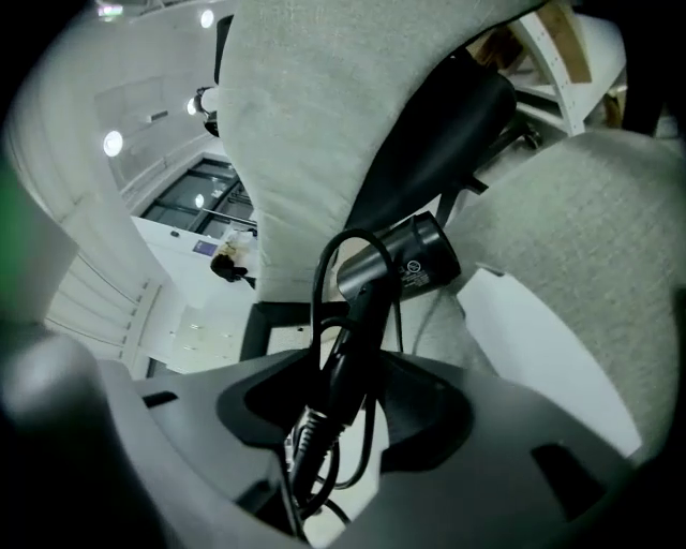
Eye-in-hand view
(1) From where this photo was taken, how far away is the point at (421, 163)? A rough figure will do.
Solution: Approximately 0.22m.
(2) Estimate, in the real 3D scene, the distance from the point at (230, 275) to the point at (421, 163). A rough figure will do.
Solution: About 2.83m apart.
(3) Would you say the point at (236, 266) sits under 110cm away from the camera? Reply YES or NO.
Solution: NO.
